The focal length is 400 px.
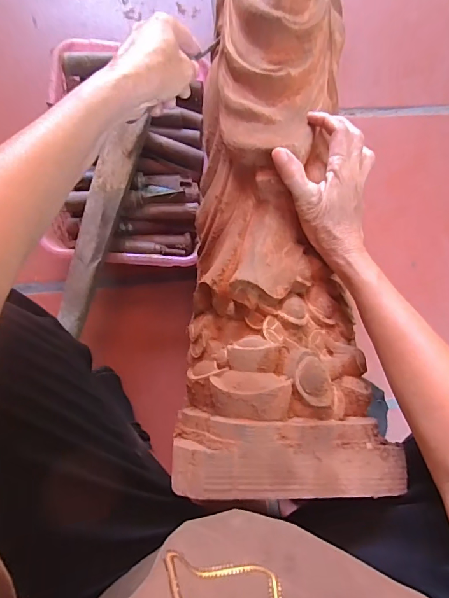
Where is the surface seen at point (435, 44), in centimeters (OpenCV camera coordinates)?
(40.3, -48.0, 76.4)

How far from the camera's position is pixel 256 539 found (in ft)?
0.985

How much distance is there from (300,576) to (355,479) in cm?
11.1

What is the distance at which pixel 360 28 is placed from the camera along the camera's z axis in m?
0.745

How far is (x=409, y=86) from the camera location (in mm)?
748

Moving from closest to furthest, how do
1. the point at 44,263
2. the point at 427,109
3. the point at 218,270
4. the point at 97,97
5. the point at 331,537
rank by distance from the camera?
the point at 97,97 < the point at 218,270 < the point at 331,537 < the point at 44,263 < the point at 427,109

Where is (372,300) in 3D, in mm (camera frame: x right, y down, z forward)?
(136, 3, 363)

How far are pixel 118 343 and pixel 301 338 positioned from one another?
38.8 cm

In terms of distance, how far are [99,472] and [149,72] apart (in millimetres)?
328

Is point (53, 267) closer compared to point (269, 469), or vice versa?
point (269, 469)

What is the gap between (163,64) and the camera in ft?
1.101

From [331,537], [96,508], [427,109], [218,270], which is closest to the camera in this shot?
[96,508]

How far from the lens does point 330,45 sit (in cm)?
45.7

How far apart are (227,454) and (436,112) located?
745 mm

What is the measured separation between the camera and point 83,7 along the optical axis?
2.291 feet

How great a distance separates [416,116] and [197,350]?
2.061 ft

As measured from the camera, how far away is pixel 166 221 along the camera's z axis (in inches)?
23.72

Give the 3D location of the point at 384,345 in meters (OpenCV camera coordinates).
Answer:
(0.143, 0.042, 0.351)

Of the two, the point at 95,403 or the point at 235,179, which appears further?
the point at 235,179

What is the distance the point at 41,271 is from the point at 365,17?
0.735 metres

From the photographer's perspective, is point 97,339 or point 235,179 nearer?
point 235,179

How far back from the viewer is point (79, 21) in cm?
69.4

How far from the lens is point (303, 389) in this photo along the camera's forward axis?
367mm
